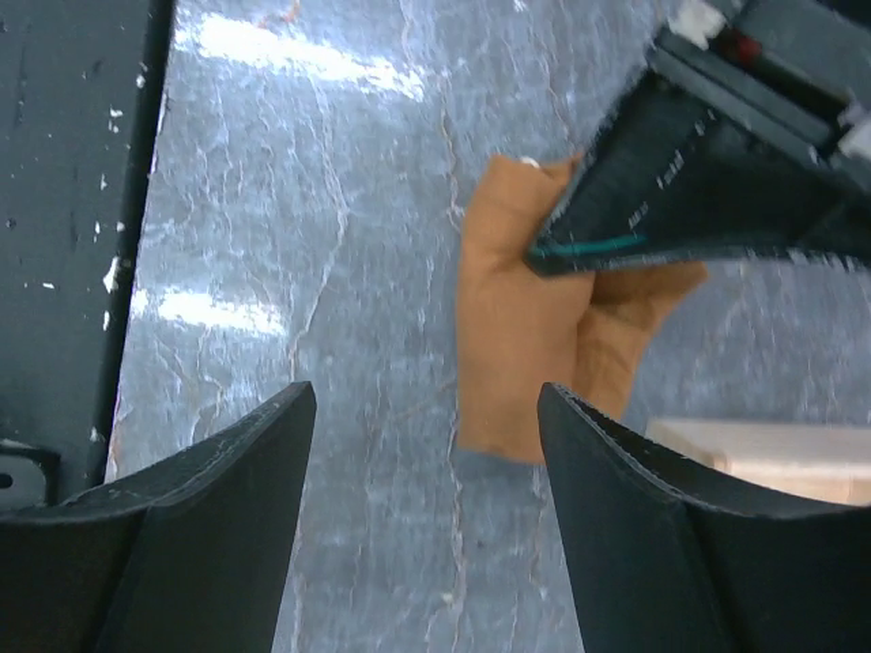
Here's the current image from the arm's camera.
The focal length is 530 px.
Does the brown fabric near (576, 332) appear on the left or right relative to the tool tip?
right

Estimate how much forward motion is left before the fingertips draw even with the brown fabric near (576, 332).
about 1.9 inches

